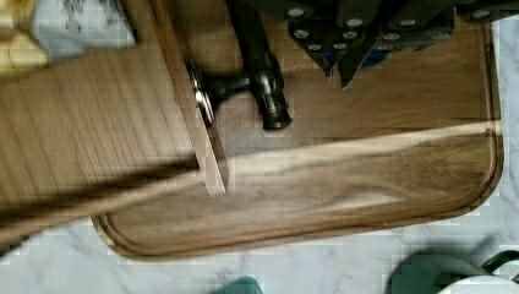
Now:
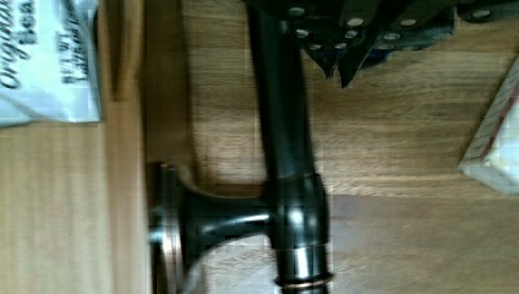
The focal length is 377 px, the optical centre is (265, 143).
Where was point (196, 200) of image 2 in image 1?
[210, 77]
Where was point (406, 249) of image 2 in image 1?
[331, 98]
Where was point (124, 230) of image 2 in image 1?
[182, 93]
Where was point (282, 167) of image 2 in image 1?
[252, 53]
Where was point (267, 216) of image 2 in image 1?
[248, 82]
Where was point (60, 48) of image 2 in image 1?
[101, 0]
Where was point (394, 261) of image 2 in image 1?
[324, 106]
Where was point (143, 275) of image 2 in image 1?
[196, 112]
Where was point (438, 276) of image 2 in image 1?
[350, 110]
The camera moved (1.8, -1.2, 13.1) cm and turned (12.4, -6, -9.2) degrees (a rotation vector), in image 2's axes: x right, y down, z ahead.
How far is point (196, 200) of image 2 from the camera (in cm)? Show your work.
In image 1: (210, 77)
Lens distortion: small
Without the rotation = (210, 77) rotated by (-12.4, 6, 9.2) degrees = (255, 155)
Disparity in x = 255 - 196 = 59 px
Pixels from centre = 255 - 265 = -10 px
Depth = (focal length * move right - pixels from centre * move ahead) / disparity = (377 * 1.8 - (-10) * 13.1) / 59 = (678.6 - (-131)) / 59 = 809.6 / 59 = 13.7 cm
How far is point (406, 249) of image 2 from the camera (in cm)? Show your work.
In image 1: (331, 98)
Lens distortion: small
Without the rotation = (331, 98) rotated by (-12.4, 6, 9.2) degrees = (373, 194)
Disparity in y = 194 - 249 = -55 px
Pixels from centre = 194 - 143 = 51 px
Depth = (focal length * move down - pixels from centre * move ahead) / disparity = (377 * (-1.2) - 51 * 13.1) / (-55) = (-452.4 - 668.1) / (-55) = -1120.5 / (-55) = 20.4 cm
